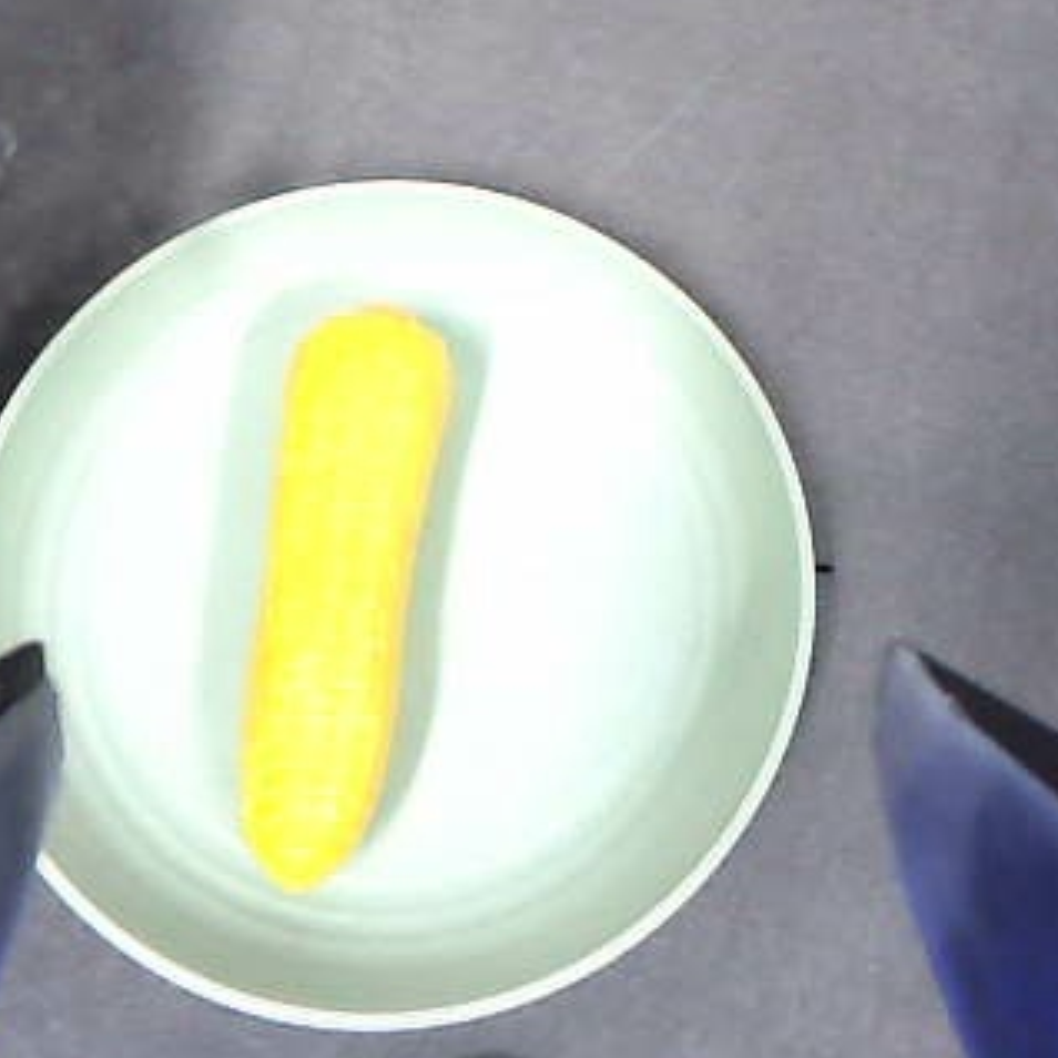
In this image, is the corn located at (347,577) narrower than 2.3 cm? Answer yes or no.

no

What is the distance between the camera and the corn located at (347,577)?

33.9 cm

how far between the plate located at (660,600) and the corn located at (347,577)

8.3 cm

